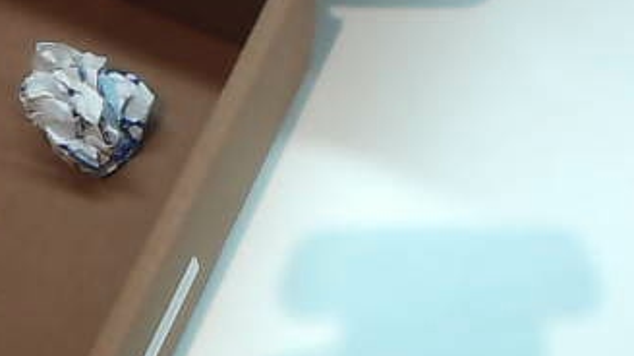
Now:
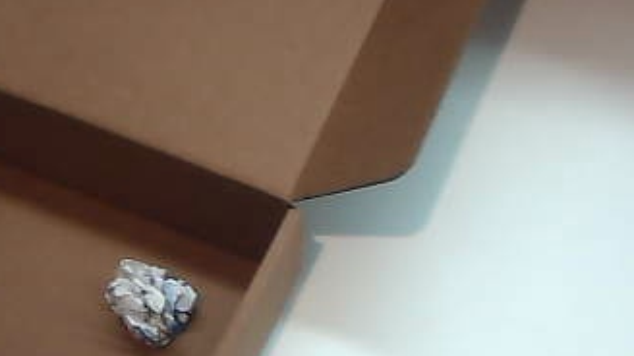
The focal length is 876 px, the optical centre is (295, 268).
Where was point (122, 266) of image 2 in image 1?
[40, 52]
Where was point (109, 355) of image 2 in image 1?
[28, 186]
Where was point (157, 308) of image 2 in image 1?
[92, 117]
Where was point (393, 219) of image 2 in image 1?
out of view
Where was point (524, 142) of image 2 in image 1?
out of view
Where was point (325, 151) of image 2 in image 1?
out of view
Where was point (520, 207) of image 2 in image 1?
out of view
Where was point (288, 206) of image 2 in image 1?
out of view
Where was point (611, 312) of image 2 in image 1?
out of view
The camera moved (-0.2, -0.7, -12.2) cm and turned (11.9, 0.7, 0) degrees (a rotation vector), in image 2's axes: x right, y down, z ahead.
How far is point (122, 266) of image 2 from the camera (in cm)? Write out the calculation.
Same point in image 1: (40, 52)
Lens distortion: small
Without the rotation = (40, 52) rotated by (-11.9, -0.7, 0) degrees = (36, 238)
Parallax in x = 36 - 122 = -86 px
Pixels from centre = 36 - 295 = -259 px
Depth = (focal length * move right - pixels from centre * move ahead) / parallax = (876 * (-0.2) - (-259) * (-12.2)) / (-86) = (-175.2 - 3159.8) / (-86) = -3335 / (-86) = 38.8 cm
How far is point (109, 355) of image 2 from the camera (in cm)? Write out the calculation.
Same point in image 1: (28, 186)
Lens distortion: small
Without the rotation = (28, 186) rotated by (-11.9, -0.7, 0) degrees = (16, 369)
Parallax in x = 16 - 109 = -93 px
Pixels from centre = 16 - 295 = -279 px
Depth = (focal length * move right - pixels from centre * move ahead) / parallax = (876 * (-0.2) - (-279) * (-12.2)) / (-93) = (-175.2 - 3403.8) / (-93) = -3579 / (-93) = 38.5 cm
